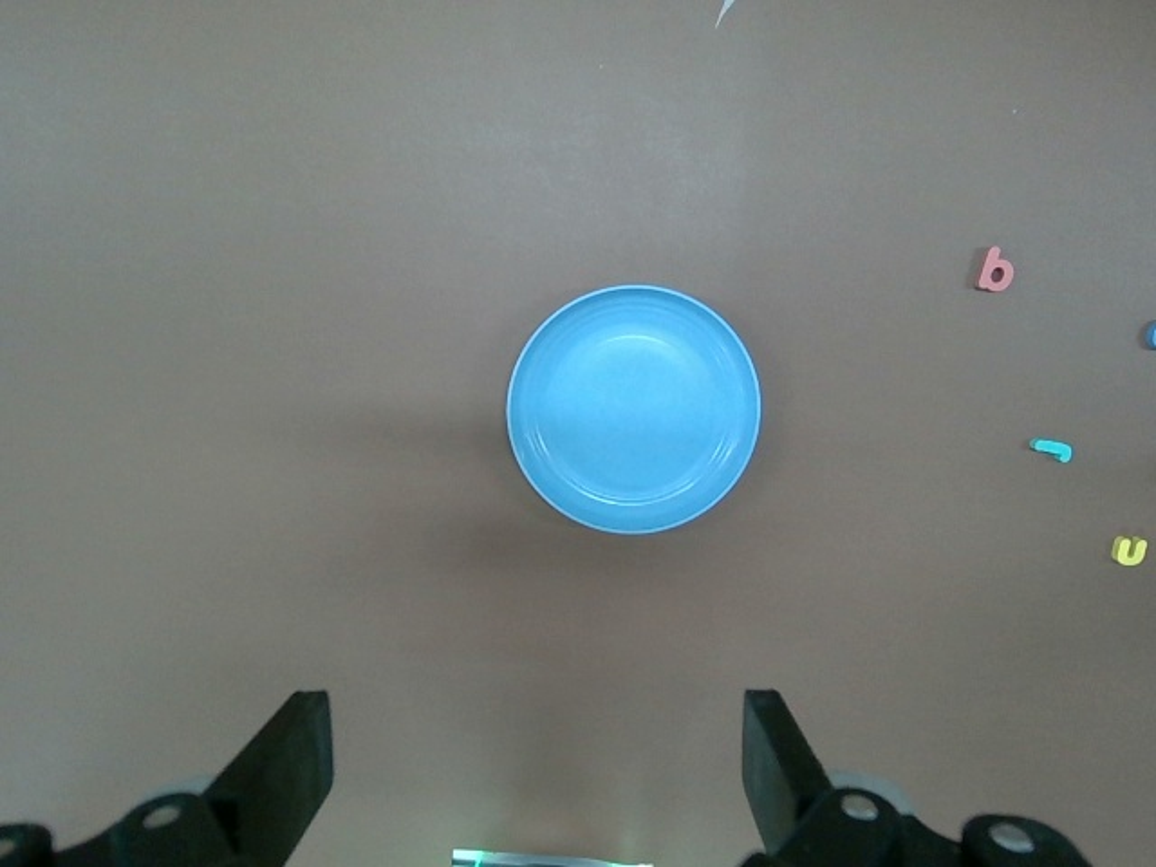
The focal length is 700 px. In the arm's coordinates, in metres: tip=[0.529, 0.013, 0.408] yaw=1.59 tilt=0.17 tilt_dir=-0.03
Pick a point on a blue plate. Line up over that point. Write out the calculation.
Blue plate: at (633, 405)
Where the gripper would land: (574, 387)
Offset right in the image: about 0.047 m
Offset up in the image: about -0.016 m
Image right, in the arm's axes = (cos(yaw), sin(yaw)) = (cos(1.59), sin(1.59)) = (-0.019, 1.000)
Image up, in the arm's axes = (-sin(yaw), cos(yaw)) = (-1.000, -0.019)
Move = offset right * image right + offset up * image up = 0.047 * (-0.019, 1.000) + (-0.016) * (-1.000, -0.019) = (0.015, 0.047) m
Target = tip + move = (0.529, 0.013) + (0.015, 0.047) = (0.544, 0.060) m
Length of the move = sqrt(0.015^2 + 0.047^2) = 0.049 m
Already lined up (within 0.02 m)? 0.049 >= 0.02, so no
